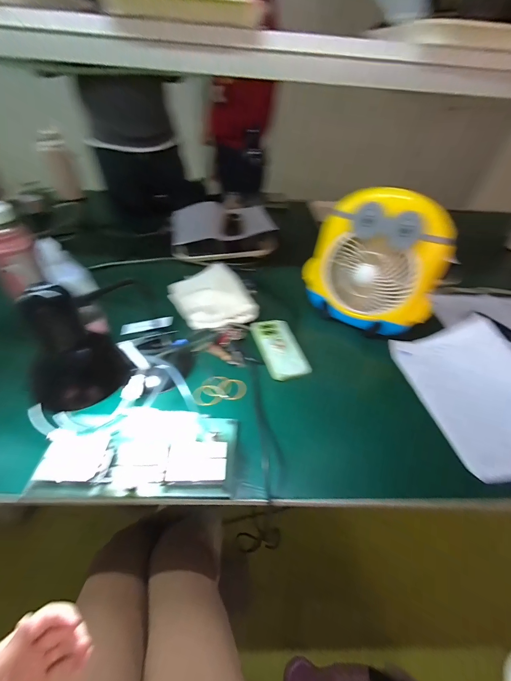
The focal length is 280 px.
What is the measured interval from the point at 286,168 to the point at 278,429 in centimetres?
93.9

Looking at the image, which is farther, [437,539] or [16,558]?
[16,558]

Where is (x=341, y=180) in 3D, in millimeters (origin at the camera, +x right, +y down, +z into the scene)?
(309, -575, 987)

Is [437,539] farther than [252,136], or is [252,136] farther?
[252,136]

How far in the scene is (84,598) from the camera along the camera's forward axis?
0.49 meters

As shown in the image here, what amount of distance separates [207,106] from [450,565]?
5.701 feet

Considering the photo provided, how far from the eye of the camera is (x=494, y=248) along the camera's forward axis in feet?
3.37

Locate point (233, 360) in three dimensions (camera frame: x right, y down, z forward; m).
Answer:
(-0.044, 0.040, 0.557)

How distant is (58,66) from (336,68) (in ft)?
3.15

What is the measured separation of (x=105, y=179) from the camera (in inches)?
52.11

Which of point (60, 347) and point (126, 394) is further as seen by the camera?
point (126, 394)

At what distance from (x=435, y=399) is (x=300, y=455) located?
329mm

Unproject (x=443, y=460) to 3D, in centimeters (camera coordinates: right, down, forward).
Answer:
(35.5, 22.6, 51.8)

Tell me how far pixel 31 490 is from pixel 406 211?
0.72 m

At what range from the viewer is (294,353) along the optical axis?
1.861 feet

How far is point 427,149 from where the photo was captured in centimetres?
144.6

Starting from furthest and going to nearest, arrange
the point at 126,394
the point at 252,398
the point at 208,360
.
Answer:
1. the point at 208,360
2. the point at 252,398
3. the point at 126,394

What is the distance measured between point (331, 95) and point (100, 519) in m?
1.43

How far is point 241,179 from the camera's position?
1316 millimetres

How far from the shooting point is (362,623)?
724mm

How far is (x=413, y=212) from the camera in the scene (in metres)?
0.49

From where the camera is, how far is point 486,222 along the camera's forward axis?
1.00 meters

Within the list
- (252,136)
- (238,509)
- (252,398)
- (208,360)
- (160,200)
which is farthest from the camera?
(160,200)
